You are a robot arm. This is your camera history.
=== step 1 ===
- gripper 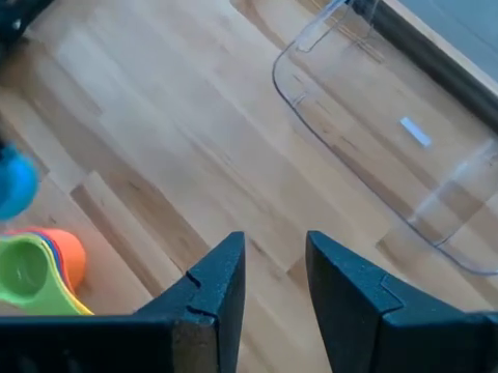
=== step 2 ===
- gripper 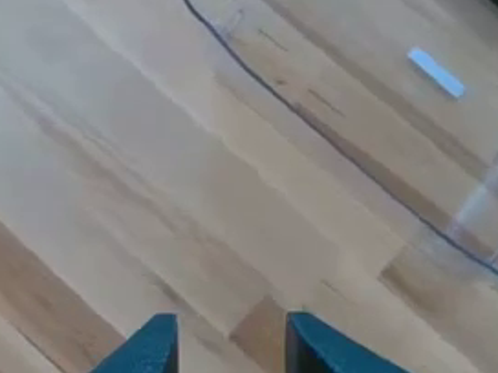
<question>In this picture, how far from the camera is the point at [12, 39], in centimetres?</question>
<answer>39.3</answer>
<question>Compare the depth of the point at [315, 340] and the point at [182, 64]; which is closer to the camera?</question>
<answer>point at [315, 340]</answer>
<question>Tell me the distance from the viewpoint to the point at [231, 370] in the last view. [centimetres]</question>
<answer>36.6</answer>
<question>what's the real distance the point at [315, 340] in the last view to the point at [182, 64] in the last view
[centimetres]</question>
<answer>32.5</answer>
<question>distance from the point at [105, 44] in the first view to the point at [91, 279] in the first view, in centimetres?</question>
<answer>29.8</answer>
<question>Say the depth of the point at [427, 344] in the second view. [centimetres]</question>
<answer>37.4</answer>
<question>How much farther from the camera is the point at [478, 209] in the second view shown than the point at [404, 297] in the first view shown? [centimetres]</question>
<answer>32.3</answer>
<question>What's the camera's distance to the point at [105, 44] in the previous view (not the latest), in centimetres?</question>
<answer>43.5</answer>
